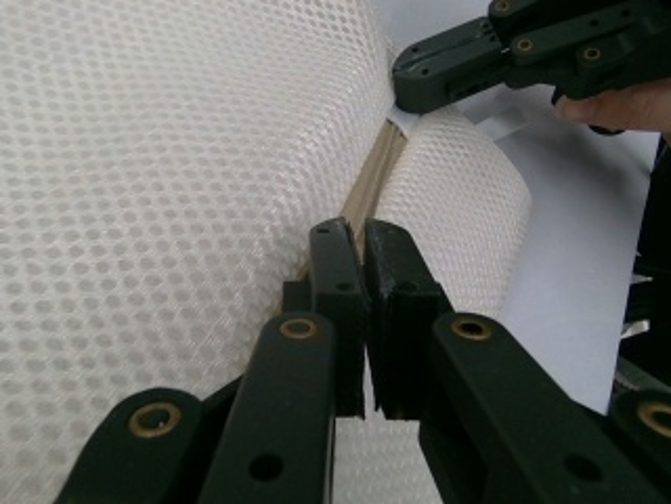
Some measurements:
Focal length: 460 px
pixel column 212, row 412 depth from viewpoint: 6.5 cm
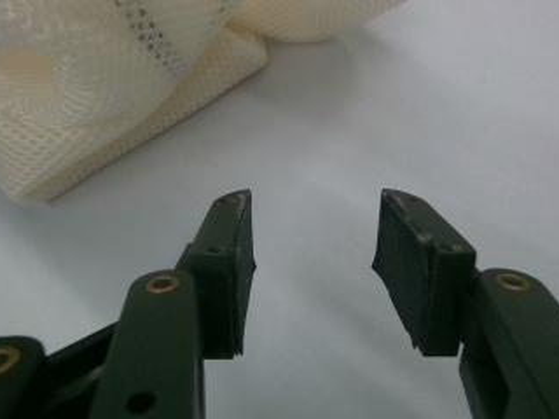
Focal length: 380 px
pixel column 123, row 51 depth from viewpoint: 15.1 cm
